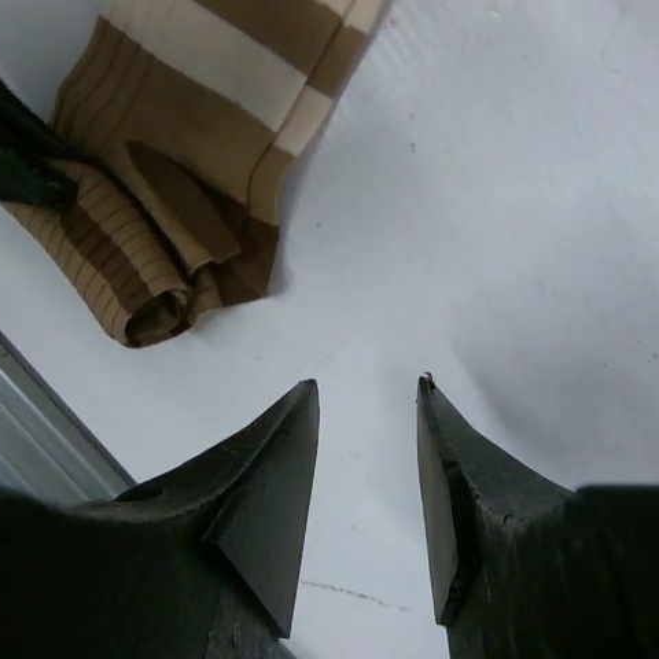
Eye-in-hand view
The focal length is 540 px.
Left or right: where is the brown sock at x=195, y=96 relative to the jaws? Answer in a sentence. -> I'd say left.
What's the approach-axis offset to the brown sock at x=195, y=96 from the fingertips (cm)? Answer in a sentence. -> It's 10.8 cm.
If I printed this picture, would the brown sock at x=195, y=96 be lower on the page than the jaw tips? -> No.
